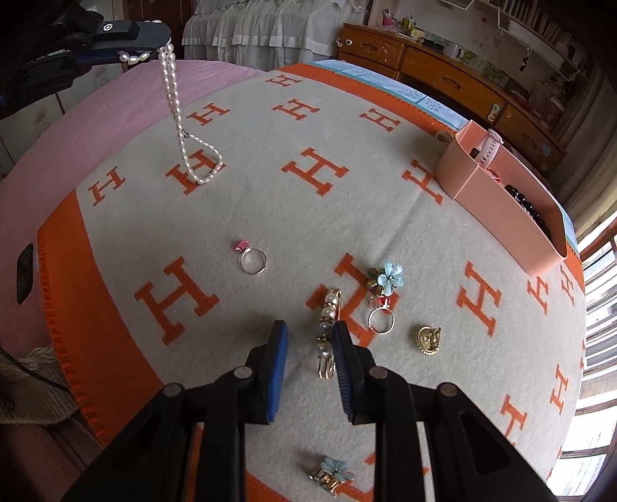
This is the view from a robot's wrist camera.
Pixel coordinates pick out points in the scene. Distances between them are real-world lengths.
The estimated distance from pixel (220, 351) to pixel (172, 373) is 3.4 cm.
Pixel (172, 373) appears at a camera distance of 11.0 cm.
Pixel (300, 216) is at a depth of 16.5 cm.
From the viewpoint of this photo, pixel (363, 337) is 13.1 cm away.
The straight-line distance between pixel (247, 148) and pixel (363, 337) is 19.0 cm.
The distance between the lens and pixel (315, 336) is 12.9 cm.
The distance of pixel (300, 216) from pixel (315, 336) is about 8.4 cm.
